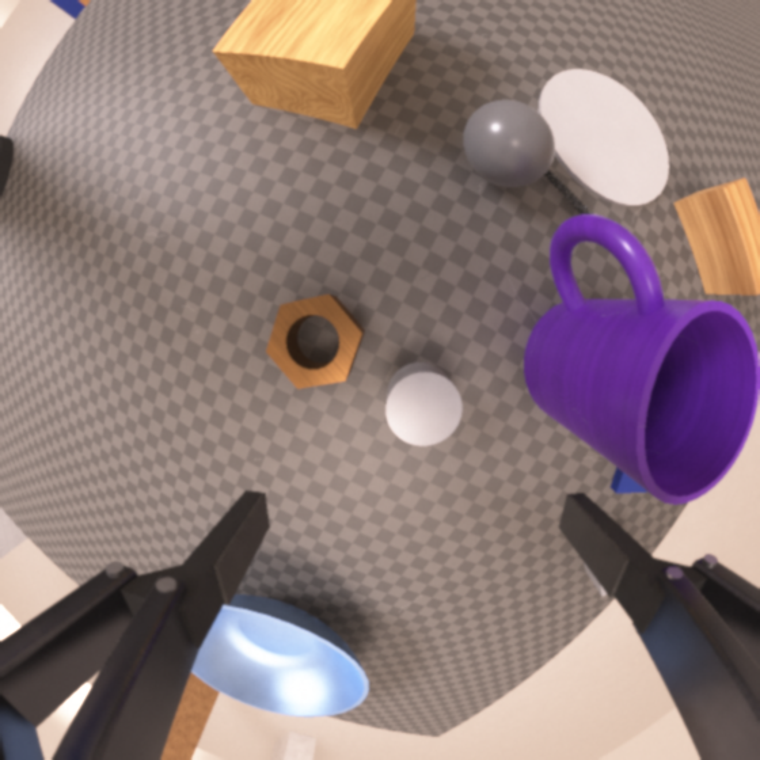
The side offset from the fingertips to the ball at <509, 143> works out to 38 mm to the right.
The gripper-frame vertical offset from the gripper line to the point at <301, 409> comes out to 15 mm up.
The vertical component of the block at <316, 53>'s offset from the gripper axis, in the wrist image, is 171 mm up.
